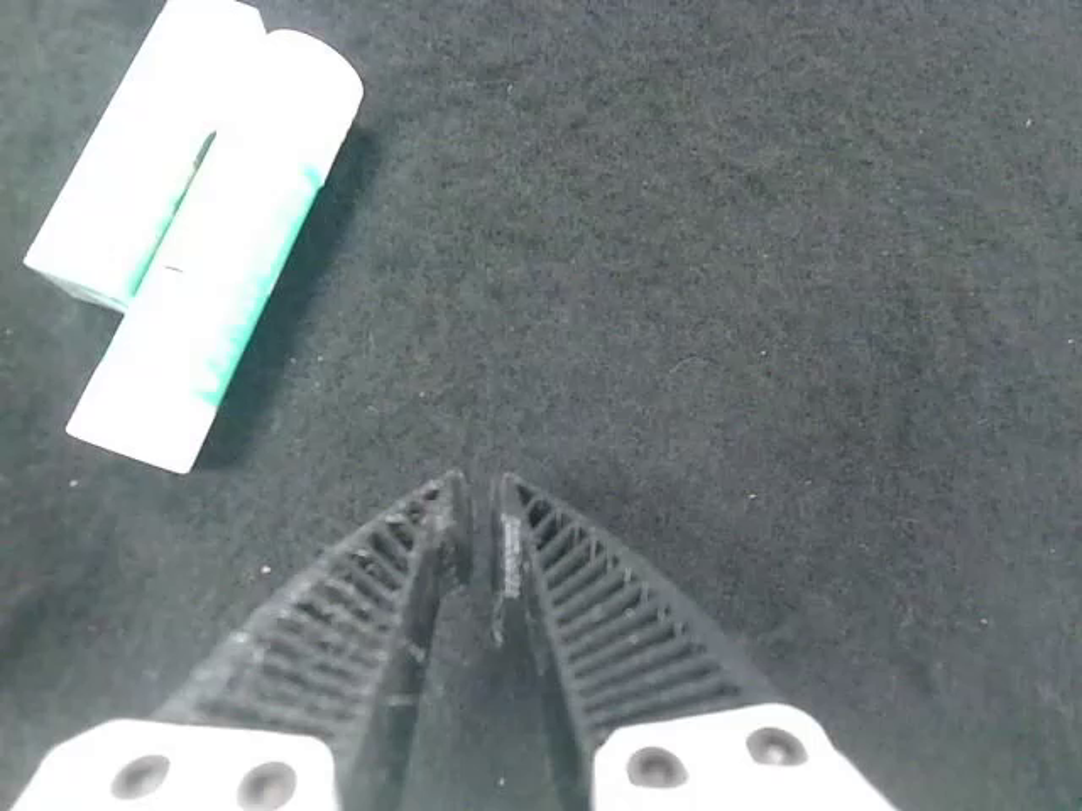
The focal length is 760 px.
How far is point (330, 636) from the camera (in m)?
0.093
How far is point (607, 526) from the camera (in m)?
0.154
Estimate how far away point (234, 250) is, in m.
0.135
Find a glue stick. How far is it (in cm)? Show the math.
Pixel: (230, 301)
Edges: (125, 454), (328, 47)
Apparent span = √((328 - 125)² + (454 - 47)²) = 455 px
True span ≈ 8.2 cm
Depth = focal length · true span / apparent span = 760 · 8.2 / 455 = 13.7 cm
